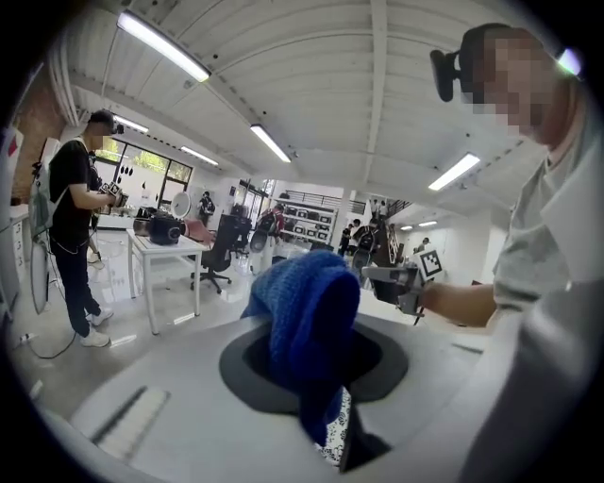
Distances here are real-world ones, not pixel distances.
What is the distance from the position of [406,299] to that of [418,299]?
0.096 ft

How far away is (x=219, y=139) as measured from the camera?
2.76 m

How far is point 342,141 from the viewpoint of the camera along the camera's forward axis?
224.8 cm

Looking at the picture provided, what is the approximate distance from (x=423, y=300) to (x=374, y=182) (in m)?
4.03

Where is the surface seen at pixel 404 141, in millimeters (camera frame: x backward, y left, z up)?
(-1702, -1573, 1543)

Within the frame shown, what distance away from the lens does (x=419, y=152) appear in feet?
5.80

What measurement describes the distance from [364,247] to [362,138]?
2.06 meters

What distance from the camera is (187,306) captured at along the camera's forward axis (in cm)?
132.2

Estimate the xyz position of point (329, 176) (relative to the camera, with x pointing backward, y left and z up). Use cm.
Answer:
(-390.6, -73.8, 183.0)

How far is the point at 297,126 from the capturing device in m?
2.11

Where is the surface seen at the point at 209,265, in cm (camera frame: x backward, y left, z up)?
(-175.1, 131.3, -36.2)

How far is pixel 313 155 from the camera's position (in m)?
2.98

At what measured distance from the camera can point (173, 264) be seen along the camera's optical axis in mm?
1076

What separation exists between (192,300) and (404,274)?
214.8 cm

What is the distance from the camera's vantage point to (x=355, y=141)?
2.14 m

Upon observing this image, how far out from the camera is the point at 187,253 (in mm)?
1036

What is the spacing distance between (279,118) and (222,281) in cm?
294.1
